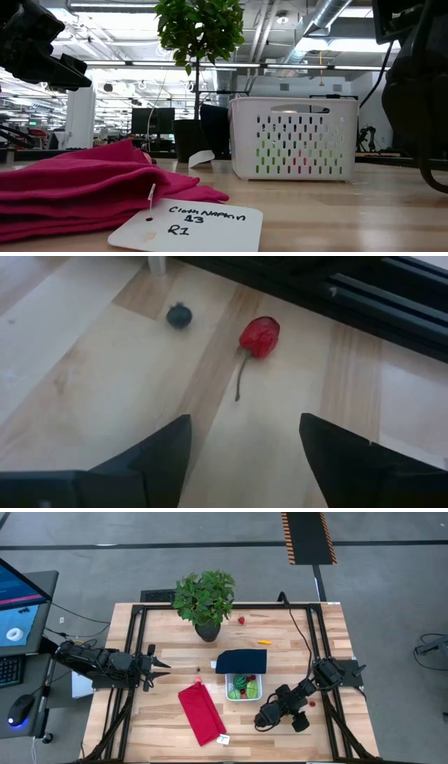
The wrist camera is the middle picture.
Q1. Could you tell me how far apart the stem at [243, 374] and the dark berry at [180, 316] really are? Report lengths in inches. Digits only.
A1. 1.9

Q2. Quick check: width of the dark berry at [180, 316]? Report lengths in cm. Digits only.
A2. 1.4

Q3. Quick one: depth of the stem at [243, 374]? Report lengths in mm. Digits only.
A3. 130

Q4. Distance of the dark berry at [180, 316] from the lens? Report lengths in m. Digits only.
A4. 0.130

